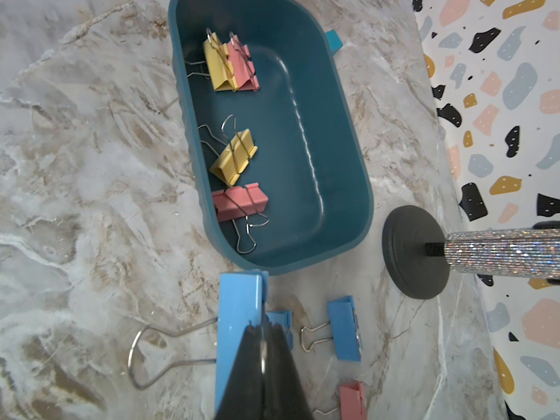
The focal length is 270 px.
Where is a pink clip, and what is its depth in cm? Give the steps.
Position in the image: (239, 201)
Edges: (237, 186), (244, 216)
Span in pixels = sqrt((244 - 237)^2 + (216 - 186)^2) = 31 px
True span: about 2.8 cm
Depth = focal length * true span / span in pixels = 270 * 2.8 / 31 = 24.4 cm
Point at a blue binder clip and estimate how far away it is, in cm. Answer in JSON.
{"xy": [343, 319], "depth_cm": 26.9}
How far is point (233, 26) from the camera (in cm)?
29.1
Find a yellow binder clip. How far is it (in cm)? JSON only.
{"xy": [215, 50], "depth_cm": 27.5}
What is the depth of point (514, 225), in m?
0.40
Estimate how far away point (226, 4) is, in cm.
26.3
